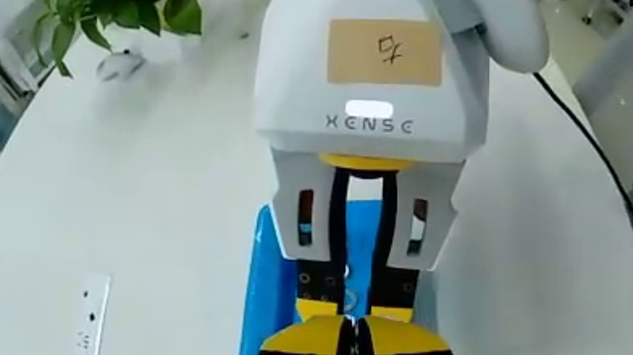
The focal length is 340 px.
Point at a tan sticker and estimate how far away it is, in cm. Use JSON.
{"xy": [394, 52], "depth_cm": 7.4}
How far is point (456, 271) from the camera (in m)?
0.277
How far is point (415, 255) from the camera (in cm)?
15.3
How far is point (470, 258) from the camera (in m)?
0.281
